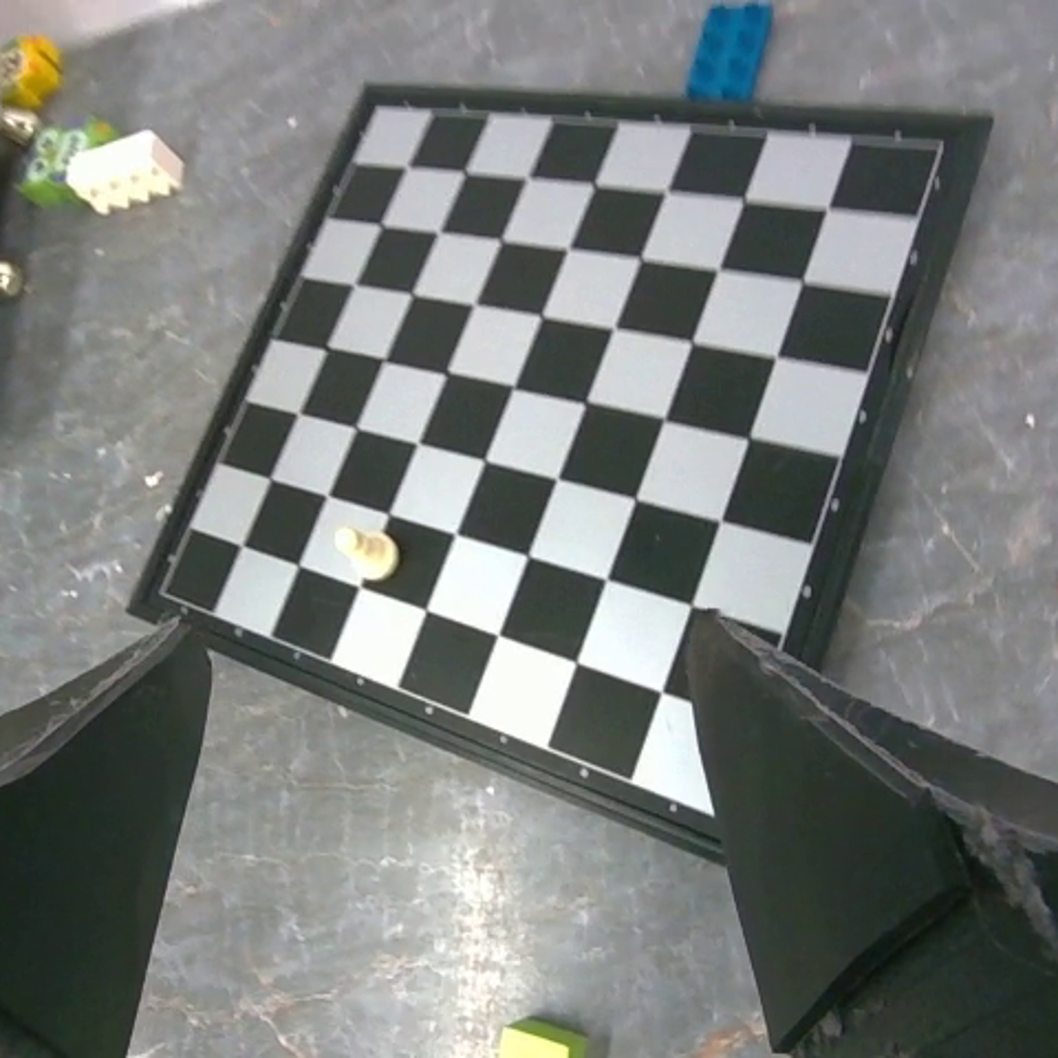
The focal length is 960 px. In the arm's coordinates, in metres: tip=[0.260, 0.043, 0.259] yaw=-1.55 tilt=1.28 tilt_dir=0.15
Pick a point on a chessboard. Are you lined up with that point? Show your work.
Chessboard: pixel (567, 384)
Where the gripper would land, going straight down: (703, 790)
Error right in the image ≈ -0.039 m
Error up in the image ≈ 0.172 m
Image right, in the arm's axes = (cos(yaw), sin(yaw)) = (cos(-1.55), sin(-1.55)) = (0.021, -1.000)
Image up, in the arm's axes = (-sin(yaw), cos(yaw)) = (1.000, 0.021)
Move = error right · image right + error up · image up = -0.039 · (0.021, -1.000) + 0.172 · (1.000, 0.021) = (0.171, 0.043) m
Target = tip + move = (0.260, 0.043) + (0.171, 0.043) = (0.431, 0.086) m
Distance to move = √(0.171² + 0.043²) = 0.176 m
Lined up (within 0.02 m)? 0.176 ≥ 0.02, so no
